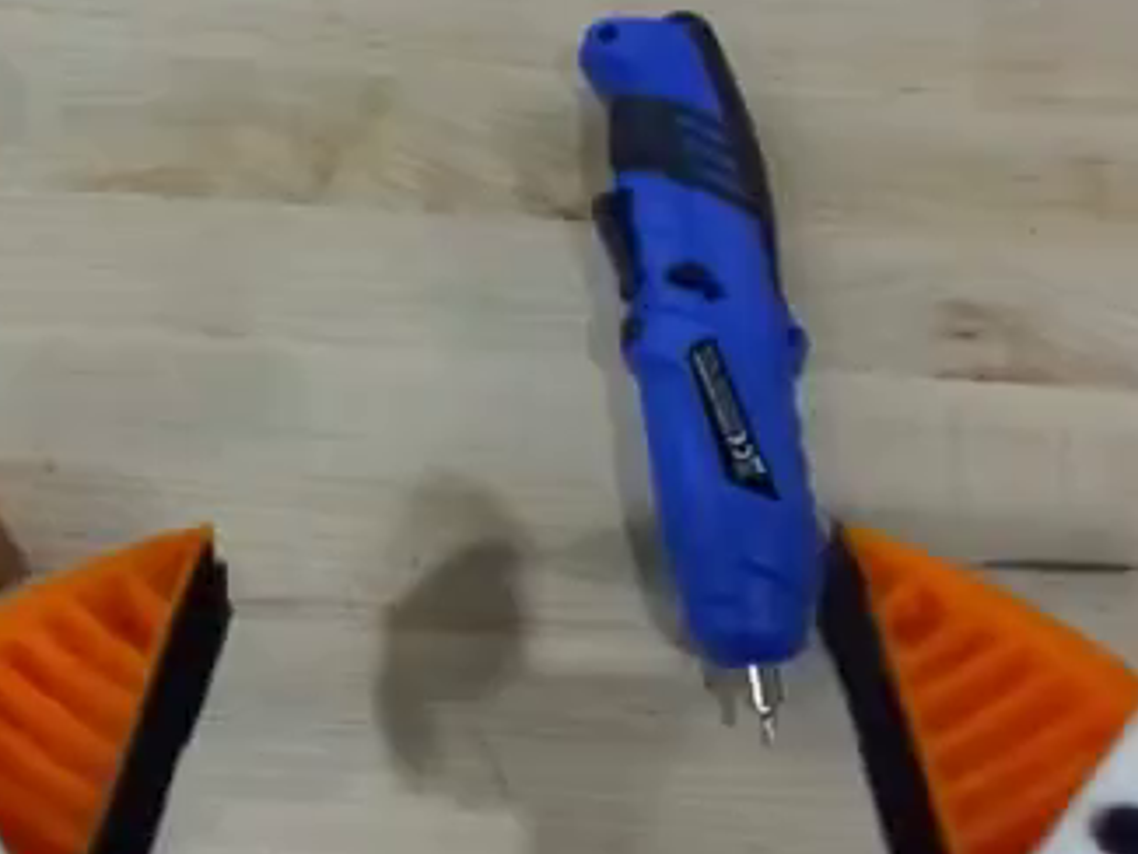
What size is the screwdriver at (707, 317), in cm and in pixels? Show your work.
Physical size ≈ 20.1 cm
Endpoints: (644, 17), (780, 661)
Apparent size = √((780 − 644)² + (661 − 17)²) = 658 px
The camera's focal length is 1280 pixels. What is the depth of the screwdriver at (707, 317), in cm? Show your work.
Depth = focal length × physical size ÷ apparent size = 1280 × 20.1 ÷ 658 = 39.1 cm
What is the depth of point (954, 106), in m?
0.428
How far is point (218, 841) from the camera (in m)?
0.407
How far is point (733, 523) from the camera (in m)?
0.371
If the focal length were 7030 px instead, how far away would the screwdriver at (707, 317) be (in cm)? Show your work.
Depth = focal length × physical size ÷ apparent size = 7030 × 20.1 ÷ 658 = 214.7 cm
